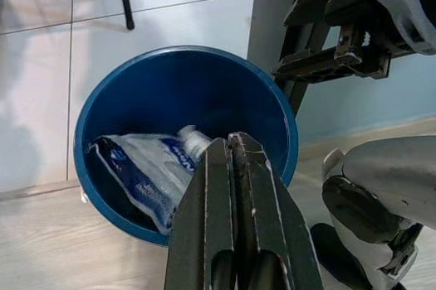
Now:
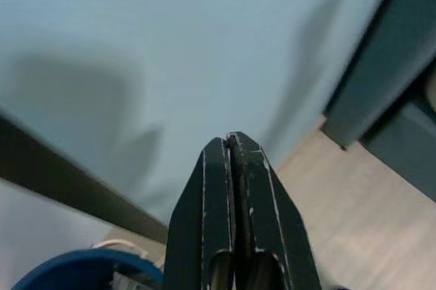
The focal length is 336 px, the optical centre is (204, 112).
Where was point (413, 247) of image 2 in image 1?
out of view
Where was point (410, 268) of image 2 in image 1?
out of view
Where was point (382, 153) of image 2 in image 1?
out of view
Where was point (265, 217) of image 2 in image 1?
on the gripper
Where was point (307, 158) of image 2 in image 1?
[388, 133]
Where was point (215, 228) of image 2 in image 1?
on the gripper
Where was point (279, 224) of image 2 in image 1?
on the gripper
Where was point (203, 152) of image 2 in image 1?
on the gripper
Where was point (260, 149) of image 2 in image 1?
on the gripper
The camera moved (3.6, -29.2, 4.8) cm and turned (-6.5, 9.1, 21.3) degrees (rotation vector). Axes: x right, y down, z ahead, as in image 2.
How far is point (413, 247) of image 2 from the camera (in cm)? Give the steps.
Same point in image 1: out of view, so can't triangulate
Depth: about 70.4 cm
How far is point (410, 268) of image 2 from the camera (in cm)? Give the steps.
Same point in image 1: out of view, so can't triangulate
Depth: about 68.7 cm
